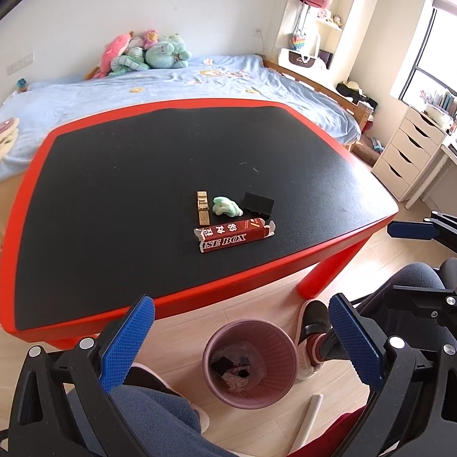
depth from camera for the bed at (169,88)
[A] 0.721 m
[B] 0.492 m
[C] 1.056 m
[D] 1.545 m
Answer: [A]
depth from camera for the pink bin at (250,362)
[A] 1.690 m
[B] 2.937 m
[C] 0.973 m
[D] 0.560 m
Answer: [D]
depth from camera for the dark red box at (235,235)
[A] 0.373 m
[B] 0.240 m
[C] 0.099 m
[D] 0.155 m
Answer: [B]
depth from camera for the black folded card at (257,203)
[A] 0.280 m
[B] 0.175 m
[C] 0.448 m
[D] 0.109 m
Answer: [A]
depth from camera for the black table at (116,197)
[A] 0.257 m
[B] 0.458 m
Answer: [A]
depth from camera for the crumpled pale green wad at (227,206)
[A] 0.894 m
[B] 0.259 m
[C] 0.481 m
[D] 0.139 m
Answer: [B]
